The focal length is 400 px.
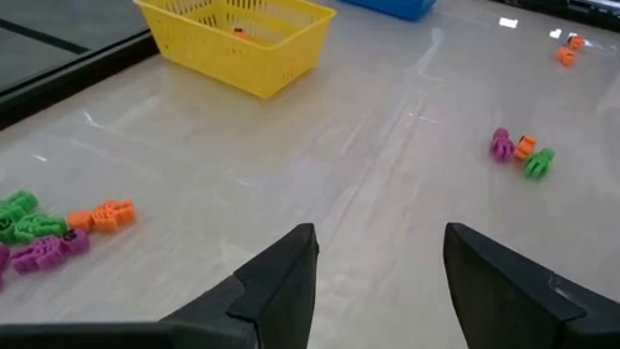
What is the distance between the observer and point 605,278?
0.820 feet

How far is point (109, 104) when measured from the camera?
347mm

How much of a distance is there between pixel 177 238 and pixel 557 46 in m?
0.571

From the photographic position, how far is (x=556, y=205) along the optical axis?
0.980 ft

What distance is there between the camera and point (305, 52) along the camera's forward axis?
1.243 feet

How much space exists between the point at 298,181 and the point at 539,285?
9.26 inches

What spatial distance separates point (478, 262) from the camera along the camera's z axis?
8.1cm

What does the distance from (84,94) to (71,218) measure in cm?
16.1

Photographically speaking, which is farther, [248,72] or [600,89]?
[600,89]

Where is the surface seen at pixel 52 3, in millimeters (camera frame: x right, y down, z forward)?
(-1560, -1046, 2543)

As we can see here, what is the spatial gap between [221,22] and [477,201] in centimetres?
33.6

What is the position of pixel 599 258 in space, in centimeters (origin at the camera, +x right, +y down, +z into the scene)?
(20.4, 5.9, 26.2)

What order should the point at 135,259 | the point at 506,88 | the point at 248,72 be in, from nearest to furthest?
1. the point at 135,259
2. the point at 248,72
3. the point at 506,88

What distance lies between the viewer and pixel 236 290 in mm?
70

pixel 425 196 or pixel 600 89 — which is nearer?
pixel 425 196

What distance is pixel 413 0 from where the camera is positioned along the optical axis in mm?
524

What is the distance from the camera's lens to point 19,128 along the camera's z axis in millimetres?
313

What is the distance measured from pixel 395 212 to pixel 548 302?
22.1 cm

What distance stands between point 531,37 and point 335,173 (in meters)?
0.447

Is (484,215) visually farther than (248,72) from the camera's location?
No

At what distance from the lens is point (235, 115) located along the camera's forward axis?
1.152ft

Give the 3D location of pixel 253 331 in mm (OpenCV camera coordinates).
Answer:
(-8, 23, 59)

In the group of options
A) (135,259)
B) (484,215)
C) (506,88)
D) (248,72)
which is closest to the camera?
(135,259)
